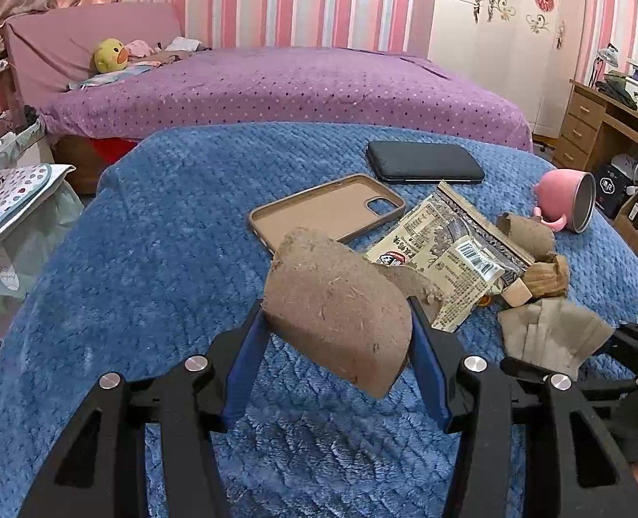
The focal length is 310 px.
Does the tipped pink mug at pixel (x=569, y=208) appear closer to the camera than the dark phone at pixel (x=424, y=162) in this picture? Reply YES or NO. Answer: YES.
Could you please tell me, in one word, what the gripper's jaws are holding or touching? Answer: Cardboard
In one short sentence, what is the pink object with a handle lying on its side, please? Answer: It is a pink mug.
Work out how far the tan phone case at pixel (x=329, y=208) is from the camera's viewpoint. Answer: ~293 mm.
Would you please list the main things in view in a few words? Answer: Beds, phone case, black case, mug, wrapper, cardboard pieces, plush duck, wooden desk
